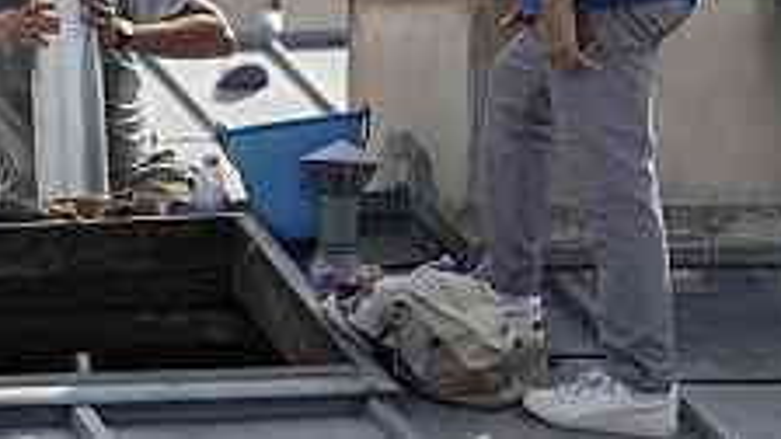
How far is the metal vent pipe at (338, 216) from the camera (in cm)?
1085.2
